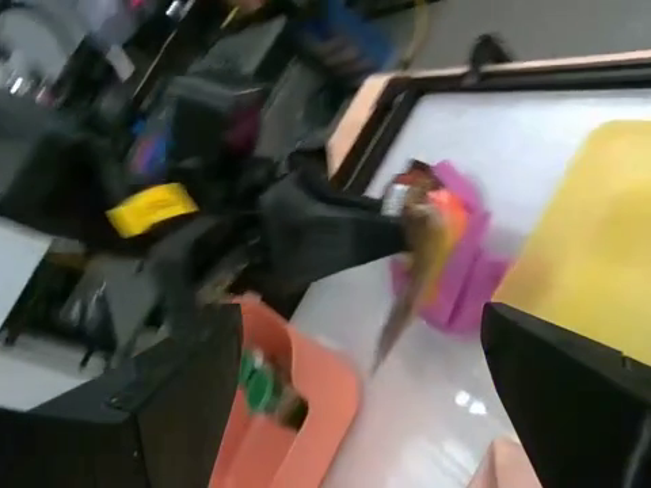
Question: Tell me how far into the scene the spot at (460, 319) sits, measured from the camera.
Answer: About 40cm

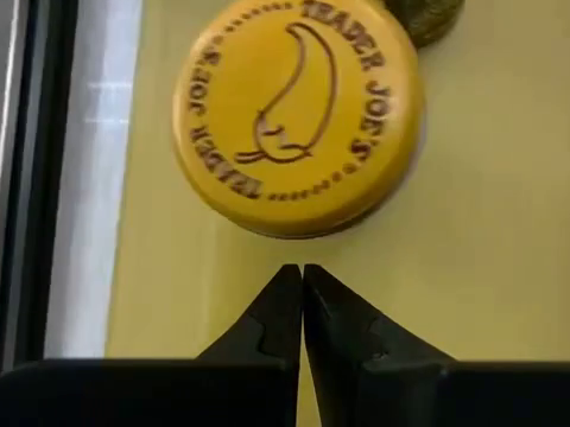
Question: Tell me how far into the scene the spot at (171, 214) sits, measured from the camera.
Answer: About 19cm

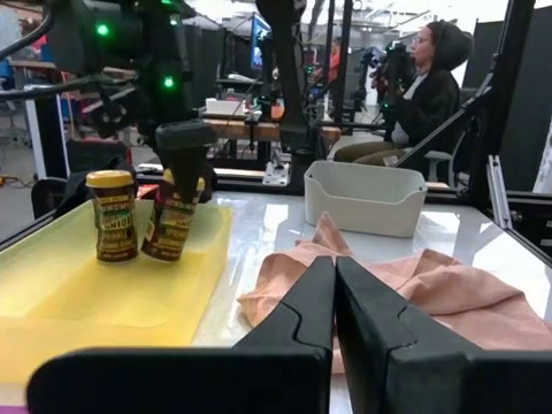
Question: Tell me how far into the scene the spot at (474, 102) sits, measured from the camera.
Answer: About 70cm

